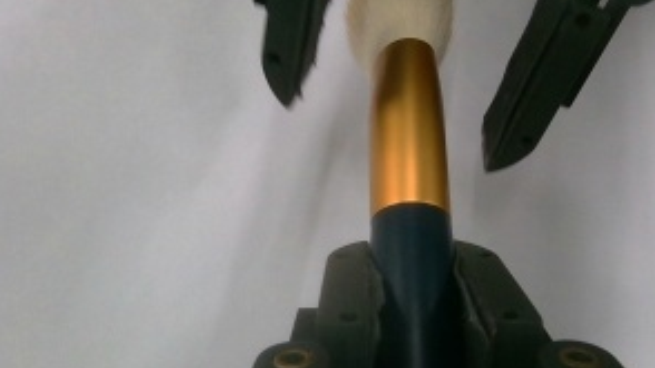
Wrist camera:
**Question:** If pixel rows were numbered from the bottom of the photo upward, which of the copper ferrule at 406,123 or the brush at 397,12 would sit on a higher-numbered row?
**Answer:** the brush

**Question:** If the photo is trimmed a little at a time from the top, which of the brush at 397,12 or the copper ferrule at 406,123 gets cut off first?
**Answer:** the brush

